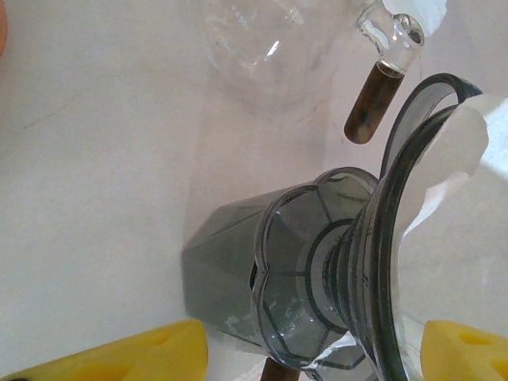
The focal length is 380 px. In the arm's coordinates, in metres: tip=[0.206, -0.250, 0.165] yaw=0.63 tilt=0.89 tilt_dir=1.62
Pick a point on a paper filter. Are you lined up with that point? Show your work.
Paper filter: pixel (501, 209)
Where the gripper would land if lowered vertically: (167, 317)
Offset right in the picture ~ 0.071 m
Offset up in the picture ~ 0.040 m
Picture right, in the arm's axes = (cos(yaw), sin(yaw)) = (cos(0.63), sin(0.63)) = (0.808, 0.589)
Picture up, in the arm's axes = (-sin(yaw), cos(yaw)) = (-0.589, 0.808)
Move = offset right * picture right + offset up * picture up = 0.071 * (0.808, 0.589) + 0.040 * (-0.589, 0.808) = (0.034, 0.074) m
New position = tip + move = (0.206, -0.250) + (0.034, 0.074) = (0.240, -0.176) m
Distance to move = sqrt(0.034**2 + 0.074**2) = 0.081 m
Lined up (within 0.02 m)? 0.081 >= 0.02, so no
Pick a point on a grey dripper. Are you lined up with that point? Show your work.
Grey dripper: pixel (300, 276)
Where the gripper would land if lowered vertically: (167, 317)
Offset right in the picture ~ 0.027 m
Offset up in the picture ~ 0.019 m
Picture right, in the arm's axes = (cos(yaw), sin(yaw)) = (cos(0.63), sin(0.63)) = (0.808, 0.589)
Picture up, in the arm's axes = (-sin(yaw), cos(yaw)) = (-0.589, 0.808)
Move = offset right * picture right + offset up * picture up = 0.027 * (0.808, 0.589) + 0.019 * (-0.589, 0.808) = (0.011, 0.031) m
New position = tip + move = (0.206, -0.250) + (0.011, 0.031) = (0.217, -0.219) m
Distance to move = sqrt(0.011**2 + 0.031**2) = 0.033 m
Lined up (within 0.02 m)? 0.033 >= 0.02, so no
